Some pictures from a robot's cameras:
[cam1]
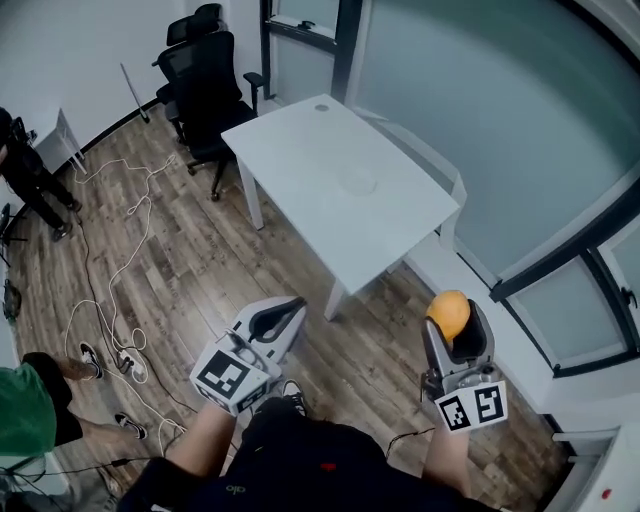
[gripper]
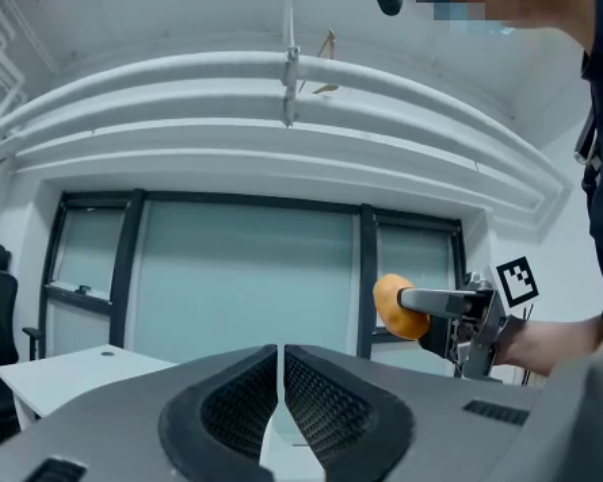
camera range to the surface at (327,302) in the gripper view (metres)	1.36
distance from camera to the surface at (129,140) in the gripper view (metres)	1.02
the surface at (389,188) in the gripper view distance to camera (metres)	1.24
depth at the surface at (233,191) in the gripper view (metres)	1.34
